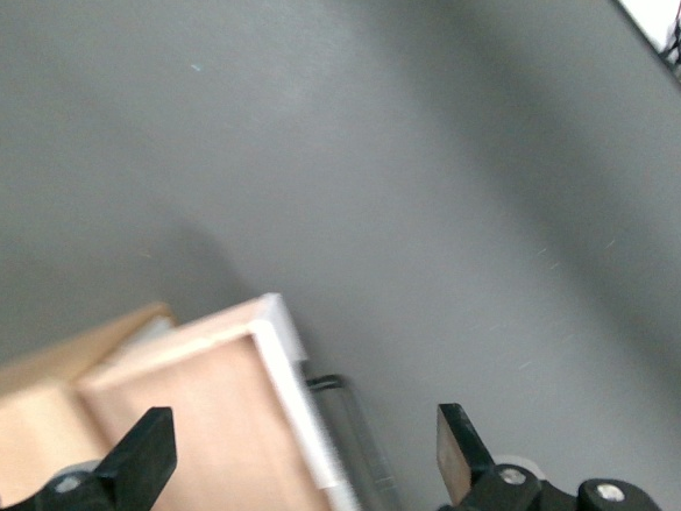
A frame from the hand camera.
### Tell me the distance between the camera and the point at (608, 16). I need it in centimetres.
46.4

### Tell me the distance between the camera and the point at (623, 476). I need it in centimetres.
55.5

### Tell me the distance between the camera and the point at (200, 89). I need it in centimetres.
47.1

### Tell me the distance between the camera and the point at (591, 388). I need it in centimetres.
53.5

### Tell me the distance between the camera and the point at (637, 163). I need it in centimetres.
49.0

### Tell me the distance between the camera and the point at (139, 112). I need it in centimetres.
47.4

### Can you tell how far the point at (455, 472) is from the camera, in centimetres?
12.7

